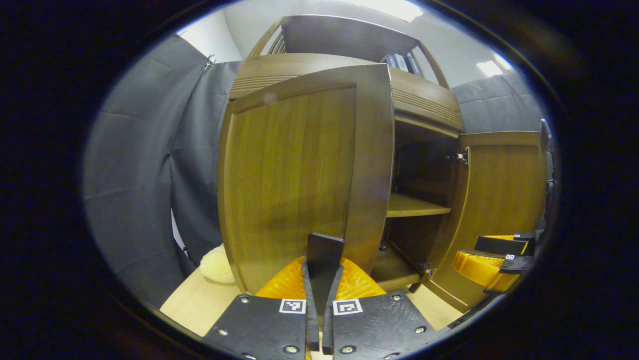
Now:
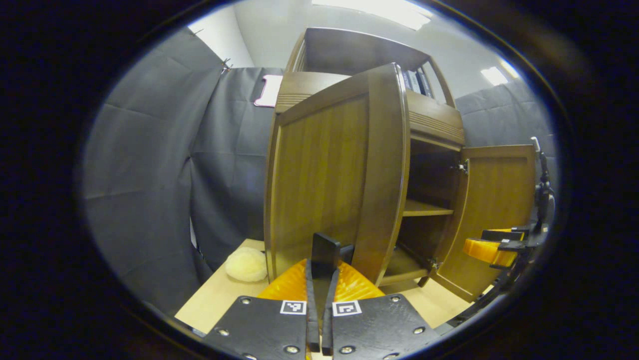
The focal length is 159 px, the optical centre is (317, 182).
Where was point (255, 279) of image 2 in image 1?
[229, 280]
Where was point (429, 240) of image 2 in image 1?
[422, 242]
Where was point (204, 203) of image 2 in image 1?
[185, 202]
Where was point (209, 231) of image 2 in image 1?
[191, 230]
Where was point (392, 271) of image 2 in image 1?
[382, 276]
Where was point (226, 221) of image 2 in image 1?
[207, 220]
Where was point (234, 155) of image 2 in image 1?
[212, 151]
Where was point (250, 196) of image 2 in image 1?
hidden
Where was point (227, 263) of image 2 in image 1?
[202, 264]
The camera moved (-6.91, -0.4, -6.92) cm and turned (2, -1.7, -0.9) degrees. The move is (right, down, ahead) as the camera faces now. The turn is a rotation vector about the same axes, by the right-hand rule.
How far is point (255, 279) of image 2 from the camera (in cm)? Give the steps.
In image 1: (229, 280)
Lens distortion: too large to triangulate
Estimated depth ≈ 44.6 cm
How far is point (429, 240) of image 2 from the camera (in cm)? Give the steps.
In image 1: (422, 242)
Lens distortion: too large to triangulate
Estimated depth ≈ 48.0 cm
